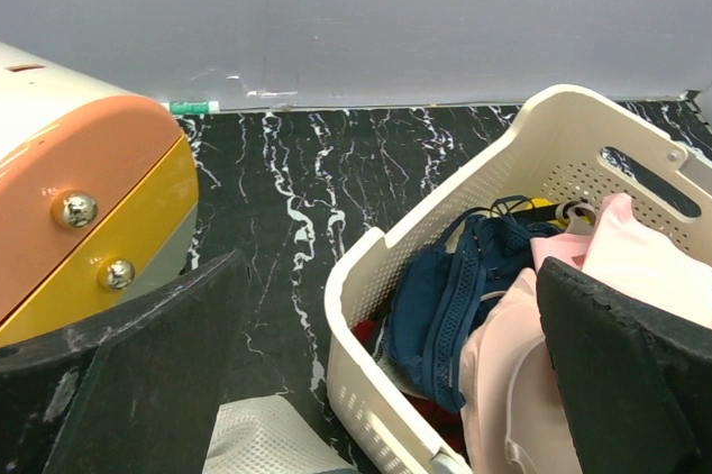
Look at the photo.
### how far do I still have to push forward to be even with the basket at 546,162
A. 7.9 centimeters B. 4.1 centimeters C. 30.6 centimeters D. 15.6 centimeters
C. 30.6 centimeters

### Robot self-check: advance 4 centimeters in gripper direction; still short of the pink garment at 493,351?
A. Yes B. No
A. Yes

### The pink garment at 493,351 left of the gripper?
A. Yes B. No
B. No

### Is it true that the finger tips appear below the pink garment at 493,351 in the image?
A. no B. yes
A. no

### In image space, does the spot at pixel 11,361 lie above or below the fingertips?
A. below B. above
A. below

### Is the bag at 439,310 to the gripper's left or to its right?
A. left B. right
B. right

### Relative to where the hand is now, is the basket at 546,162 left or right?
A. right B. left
A. right

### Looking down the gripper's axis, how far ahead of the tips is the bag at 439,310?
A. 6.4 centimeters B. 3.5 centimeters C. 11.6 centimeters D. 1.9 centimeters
C. 11.6 centimeters

